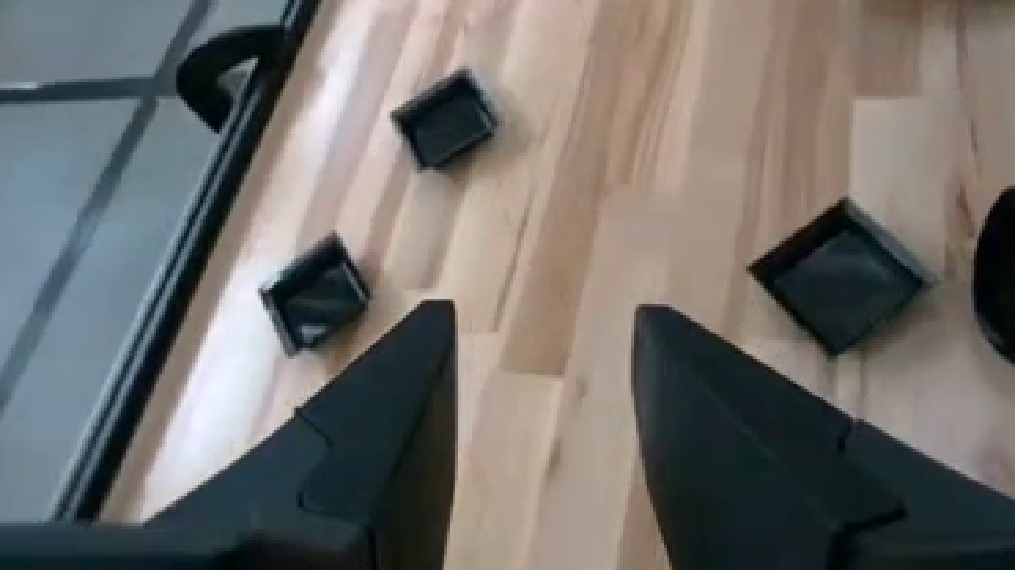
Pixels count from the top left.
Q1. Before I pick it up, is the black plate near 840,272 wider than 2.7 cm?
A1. Yes.

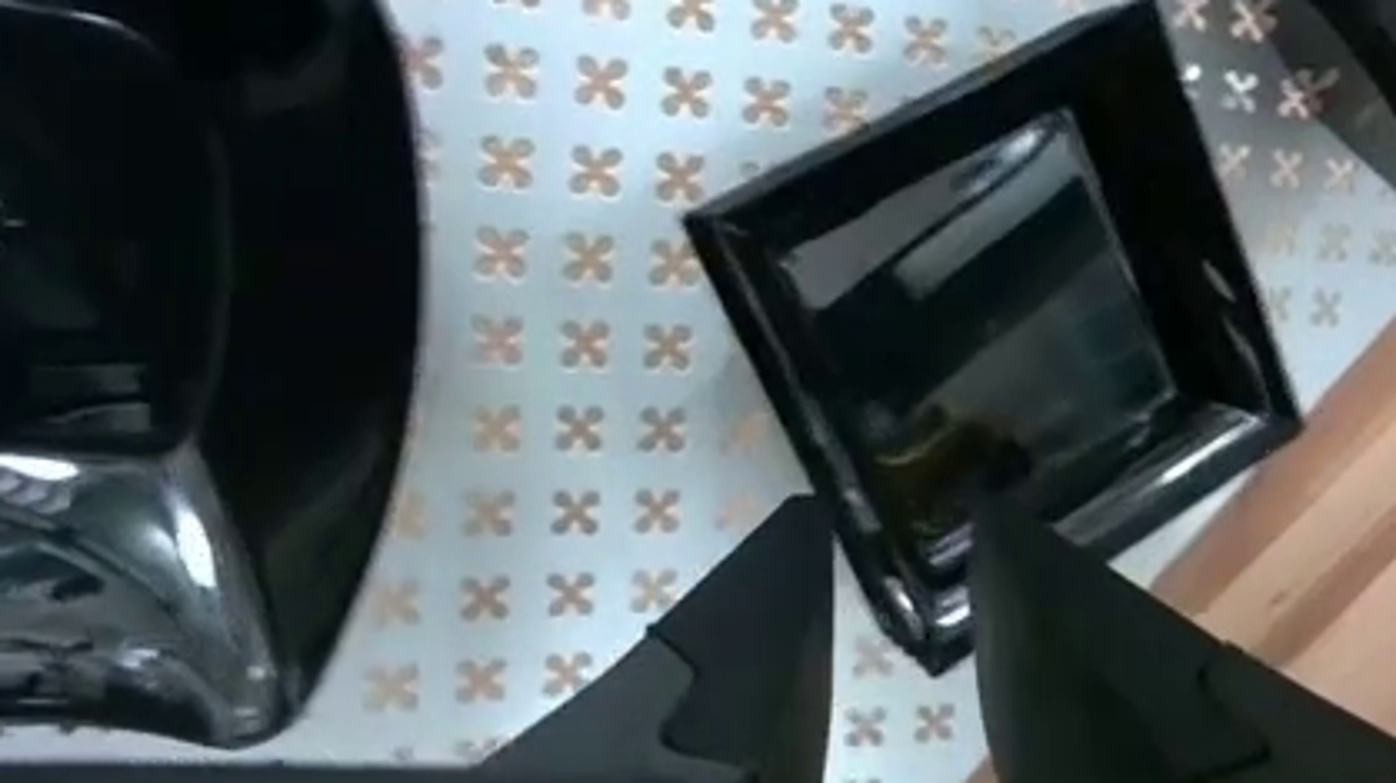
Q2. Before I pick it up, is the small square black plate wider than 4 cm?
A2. Yes.

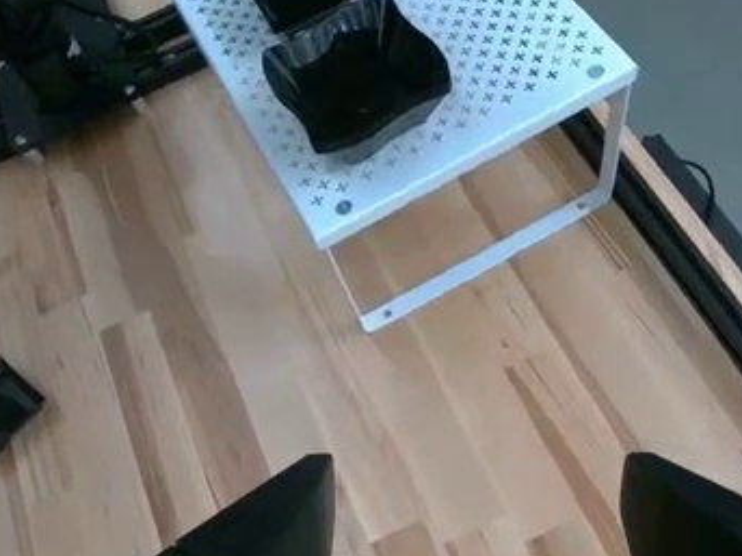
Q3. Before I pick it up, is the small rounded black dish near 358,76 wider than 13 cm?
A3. No.

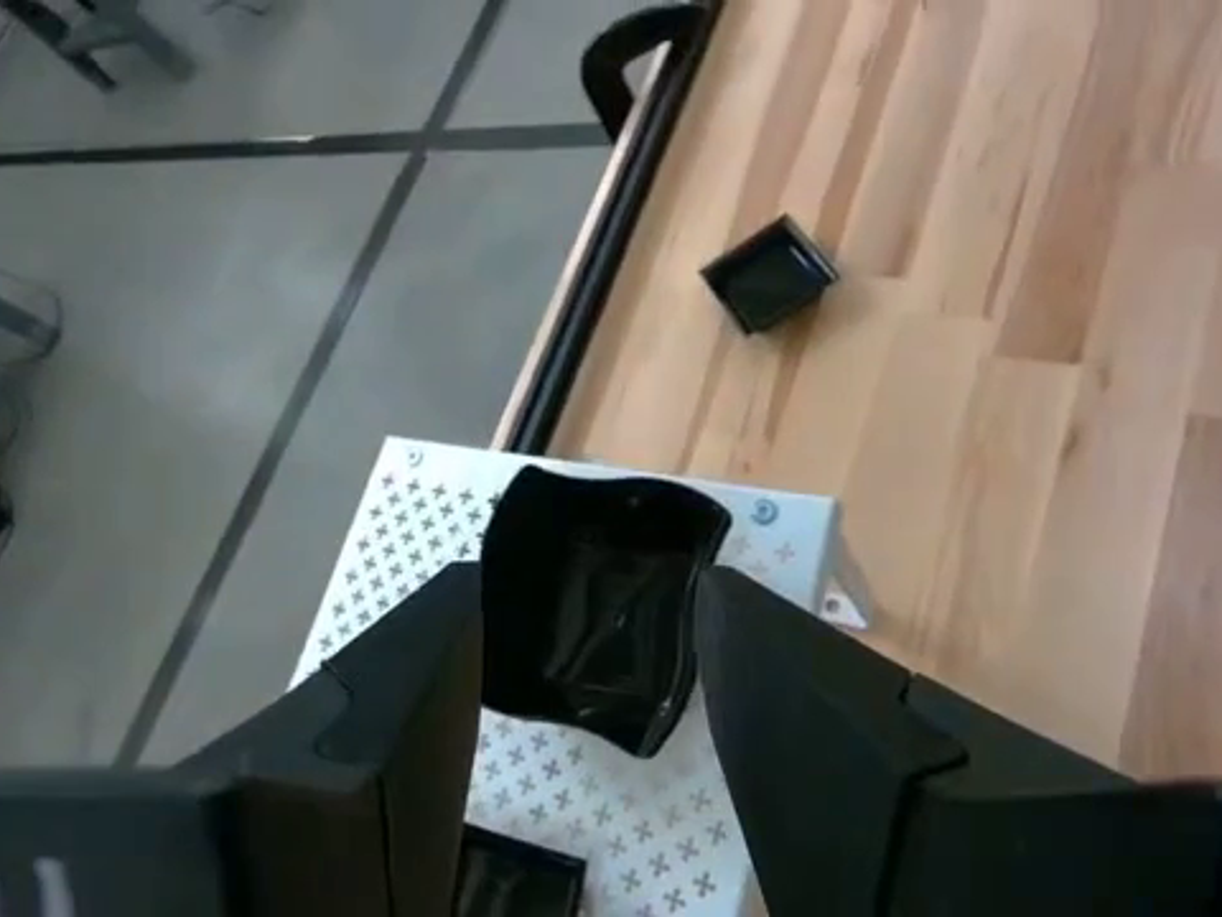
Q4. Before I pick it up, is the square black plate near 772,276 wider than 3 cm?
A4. Yes.

